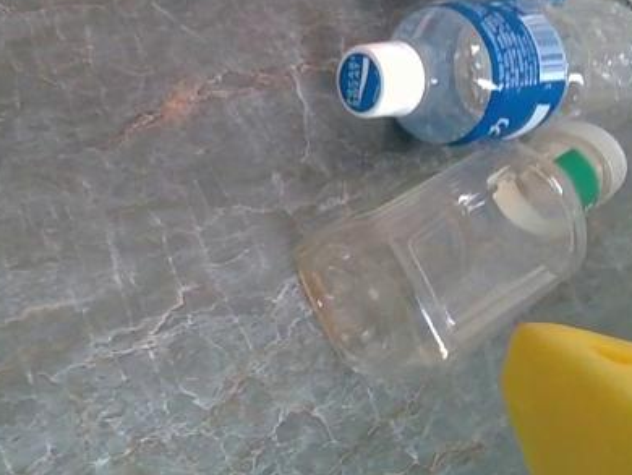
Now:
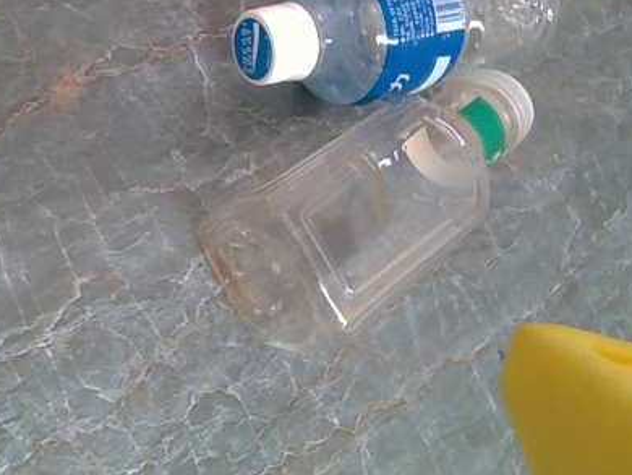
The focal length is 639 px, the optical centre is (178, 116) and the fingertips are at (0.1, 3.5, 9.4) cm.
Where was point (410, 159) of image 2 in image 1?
[498, 205]
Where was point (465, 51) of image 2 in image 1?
[564, 102]
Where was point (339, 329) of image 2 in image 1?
[438, 360]
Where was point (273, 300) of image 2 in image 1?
[365, 326]
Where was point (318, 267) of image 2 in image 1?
[421, 295]
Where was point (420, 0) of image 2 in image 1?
[526, 49]
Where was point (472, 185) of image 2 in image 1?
[568, 232]
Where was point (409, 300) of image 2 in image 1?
[489, 345]
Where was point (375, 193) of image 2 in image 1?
[460, 235]
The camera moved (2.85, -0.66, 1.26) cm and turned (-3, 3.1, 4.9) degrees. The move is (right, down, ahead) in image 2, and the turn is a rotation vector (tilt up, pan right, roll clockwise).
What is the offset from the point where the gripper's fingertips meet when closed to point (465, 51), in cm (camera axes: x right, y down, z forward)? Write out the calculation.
Match in image 1: (564, 102)
Lens distortion: small
Without the rotation = (564, 102) rotated by (3, -3.1, -4.9) degrees = (516, 39)
Disparity in x = 516 - 465 = 51 px
Pixels from centre = 516 - 178 = 338 px
Depth = (focal length × move right - pixels from centre × move ahead) / disparity = (639 × 2.85 - 338 × 1.26) / 51 = (1821.15 - 425.88) / 51 = 1395.27 / 51 = 27.4 cm
Right of the camera = (x - centre x) × depth / focal length = (465 - 178) × 27.4 / 639 = 12.3 cm
Down from the camera = (y - centre y) × depth / focal length = (51 - 116) × 27.4 / 639 = -2.8 cm
From the fingertips = (right, down, depth) - fingertips = (12.3, -2.8, 27.4) - (0.1, 3.5, 9.4) = (12.2, -6.3, 18.0) cm
Would the fingertips close on that exact spot? no
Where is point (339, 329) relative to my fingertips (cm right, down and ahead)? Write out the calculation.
Match in image 1: (438, 360)
Lens distortion: small
Without the rotation = (438, 360) rotated by (3, -3.1, -4.9) degrees = (412, 297)
Disparity in x = 412 - 339 = 73 px
Pixels from centre = 412 - 178 = 234 px
Depth = (focal length × move right - pixels from centre × move ahead) / disparity = (639 × 2.85 - 234 × 1.26) / 73 = (1821.15 - 294.84) / 73 = 1526.31 / 73 = 20.9 cm
Right of the camera = (x - centre x) × depth / focal length = (339 - 178) × 20.9 / 639 = 5.3 cm
Down from the camera = (y - centre y) × depth / focal length = (329 - 116) × 20.9 / 639 = 7.0 cm
From the fingertips = (right, down, depth) - fingertips = (5.3, 7.0, 20.9) - (0.1, 3.5, 9.4) = (5.2, 3.5, 11.5) cm
Would the fingertips close on that exact spot? no
